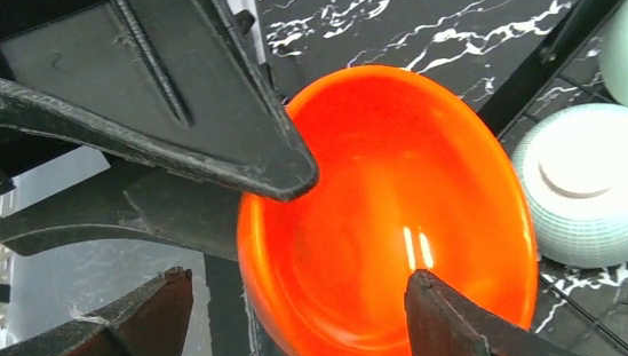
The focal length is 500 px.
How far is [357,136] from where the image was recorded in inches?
7.01

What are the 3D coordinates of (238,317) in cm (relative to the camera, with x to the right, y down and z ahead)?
(-7.5, 13.9, 48.6)

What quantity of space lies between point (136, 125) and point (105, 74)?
0.02 meters

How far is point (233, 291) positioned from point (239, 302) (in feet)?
0.05

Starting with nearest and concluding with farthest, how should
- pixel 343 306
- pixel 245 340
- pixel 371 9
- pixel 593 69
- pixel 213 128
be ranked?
pixel 213 128, pixel 343 306, pixel 593 69, pixel 245 340, pixel 371 9

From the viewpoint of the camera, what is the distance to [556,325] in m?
0.34

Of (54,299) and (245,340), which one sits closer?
(245,340)

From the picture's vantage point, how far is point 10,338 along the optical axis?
68.2cm

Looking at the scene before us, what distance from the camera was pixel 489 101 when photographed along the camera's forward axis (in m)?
0.35

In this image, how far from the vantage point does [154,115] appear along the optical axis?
5.19 inches

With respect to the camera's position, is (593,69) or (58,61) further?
(593,69)

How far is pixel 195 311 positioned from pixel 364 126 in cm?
40.5

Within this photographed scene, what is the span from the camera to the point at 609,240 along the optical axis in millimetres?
294

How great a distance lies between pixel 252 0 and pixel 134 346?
0.61m

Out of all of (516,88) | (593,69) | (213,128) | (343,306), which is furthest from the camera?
(593,69)

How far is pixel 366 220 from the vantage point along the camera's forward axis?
0.18 m

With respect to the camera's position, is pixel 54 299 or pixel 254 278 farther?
pixel 54 299

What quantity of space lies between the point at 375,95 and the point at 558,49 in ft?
0.80

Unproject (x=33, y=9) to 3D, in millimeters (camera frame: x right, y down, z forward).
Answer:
(-73, -44, 133)

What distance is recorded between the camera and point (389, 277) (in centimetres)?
18.2

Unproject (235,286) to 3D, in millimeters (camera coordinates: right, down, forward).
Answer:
(-81, 111, 502)

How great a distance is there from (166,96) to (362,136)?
7.3cm

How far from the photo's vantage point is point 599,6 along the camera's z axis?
1.154ft
